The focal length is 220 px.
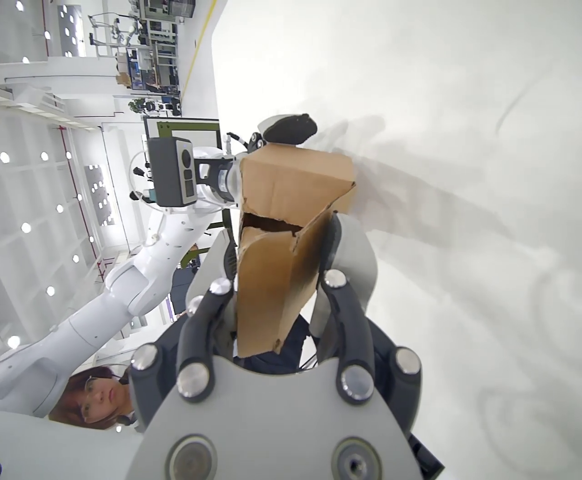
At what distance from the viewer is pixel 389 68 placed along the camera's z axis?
168mm

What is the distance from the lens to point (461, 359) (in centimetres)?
15.8

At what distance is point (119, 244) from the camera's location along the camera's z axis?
5874 millimetres

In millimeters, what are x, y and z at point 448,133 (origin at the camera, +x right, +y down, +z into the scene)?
(113, -65, 141)

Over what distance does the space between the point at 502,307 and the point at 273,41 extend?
406mm

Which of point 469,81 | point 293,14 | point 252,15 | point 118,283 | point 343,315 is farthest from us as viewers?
point 118,283

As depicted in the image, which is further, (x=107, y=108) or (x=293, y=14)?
(x=107, y=108)

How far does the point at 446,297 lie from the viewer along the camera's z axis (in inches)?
6.37

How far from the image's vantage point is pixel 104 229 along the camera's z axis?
18.625 feet

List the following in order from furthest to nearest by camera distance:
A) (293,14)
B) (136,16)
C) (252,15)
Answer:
(136,16)
(252,15)
(293,14)

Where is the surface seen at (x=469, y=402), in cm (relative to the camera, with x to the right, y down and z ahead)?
(15.2, 14.2, 15.5)

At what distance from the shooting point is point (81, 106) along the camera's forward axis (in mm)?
4873

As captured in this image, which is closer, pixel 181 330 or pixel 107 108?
pixel 181 330

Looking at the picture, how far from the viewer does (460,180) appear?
0.140 m

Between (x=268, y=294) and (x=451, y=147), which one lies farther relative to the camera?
(x=451, y=147)

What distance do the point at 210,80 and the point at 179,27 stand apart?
228.6cm

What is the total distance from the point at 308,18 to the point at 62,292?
721.5 centimetres

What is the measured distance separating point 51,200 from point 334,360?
7452mm

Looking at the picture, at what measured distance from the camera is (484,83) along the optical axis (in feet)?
0.384

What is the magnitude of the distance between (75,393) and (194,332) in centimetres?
87.5

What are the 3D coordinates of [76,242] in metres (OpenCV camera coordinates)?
(-5.505, 0.402, 5.452)

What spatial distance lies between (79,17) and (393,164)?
6942 millimetres

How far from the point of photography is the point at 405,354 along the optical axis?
0.213 feet
